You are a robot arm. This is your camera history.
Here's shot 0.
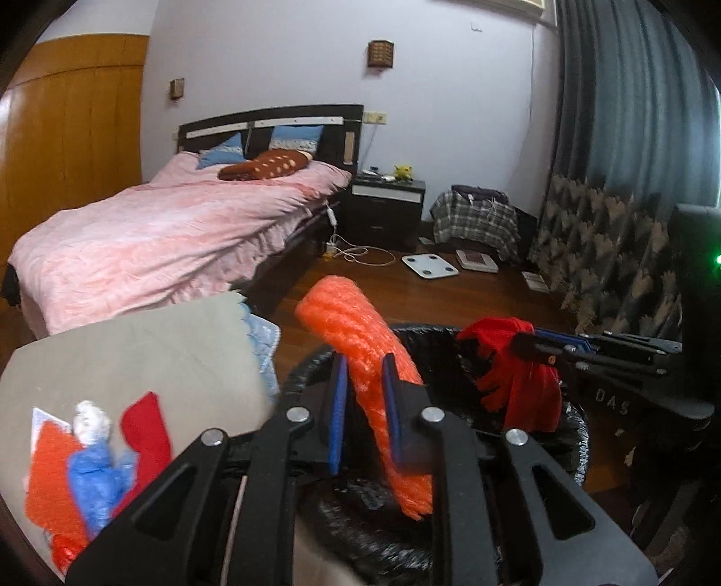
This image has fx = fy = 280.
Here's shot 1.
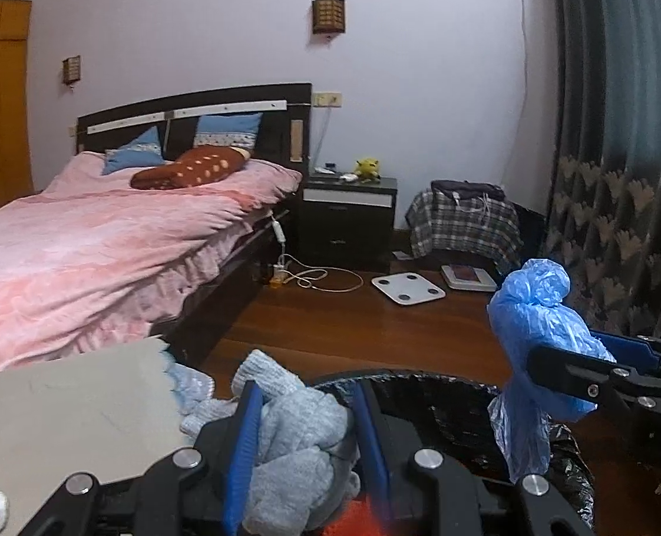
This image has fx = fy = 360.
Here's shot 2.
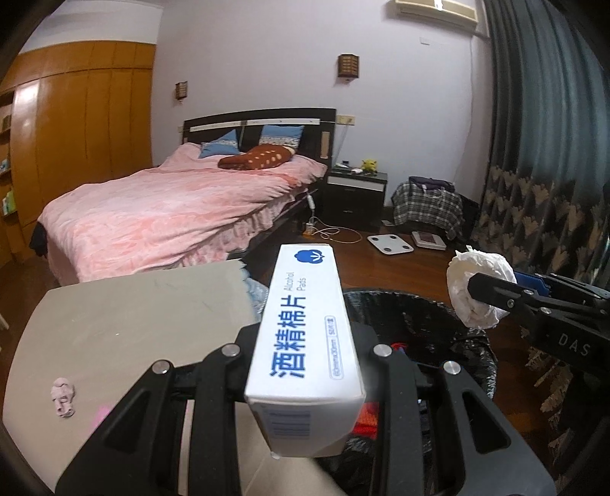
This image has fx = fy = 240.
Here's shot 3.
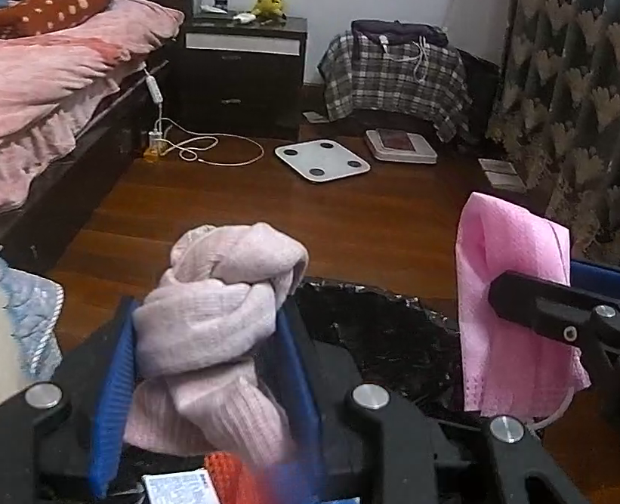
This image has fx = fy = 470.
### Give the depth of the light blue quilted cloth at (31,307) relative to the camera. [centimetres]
47cm.

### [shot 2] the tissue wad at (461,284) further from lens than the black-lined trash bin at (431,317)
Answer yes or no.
No.

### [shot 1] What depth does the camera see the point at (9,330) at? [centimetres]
48cm.

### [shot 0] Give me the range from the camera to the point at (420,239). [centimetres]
213cm.

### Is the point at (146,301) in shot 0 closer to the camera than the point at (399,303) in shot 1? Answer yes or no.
Yes.

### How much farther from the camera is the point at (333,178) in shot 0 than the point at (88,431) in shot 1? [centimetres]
148cm.

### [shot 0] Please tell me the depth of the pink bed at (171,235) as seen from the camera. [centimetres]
66cm.

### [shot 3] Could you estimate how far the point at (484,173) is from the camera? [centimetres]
189cm.

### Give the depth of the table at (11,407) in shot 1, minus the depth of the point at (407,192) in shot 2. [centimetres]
-150cm.

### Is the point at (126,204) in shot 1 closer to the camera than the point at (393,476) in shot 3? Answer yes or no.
No.

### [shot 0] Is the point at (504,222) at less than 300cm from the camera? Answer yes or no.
Yes.

